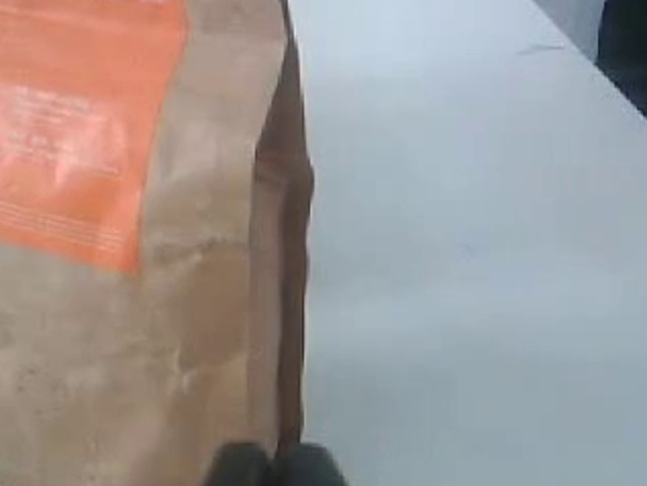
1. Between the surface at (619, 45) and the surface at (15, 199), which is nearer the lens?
Between the surface at (15, 199) and the surface at (619, 45), the one closer to the camera is the surface at (15, 199).
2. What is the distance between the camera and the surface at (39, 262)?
The distance between the lens and the surface at (39, 262) is 27.6 centimetres.
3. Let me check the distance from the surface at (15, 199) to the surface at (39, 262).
Measured point to point, the surface at (15, 199) and the surface at (39, 262) are 1.9 centimetres apart.
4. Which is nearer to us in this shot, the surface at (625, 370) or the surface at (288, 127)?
Of the surface at (625, 370) and the surface at (288, 127), the camera is closer to the surface at (288, 127).
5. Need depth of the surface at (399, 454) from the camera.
The distance between the lens and the surface at (399, 454) is 35.2 centimetres.
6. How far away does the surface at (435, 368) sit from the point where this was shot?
As far as I can tell, the surface at (435, 368) is 38.7 centimetres from the camera.
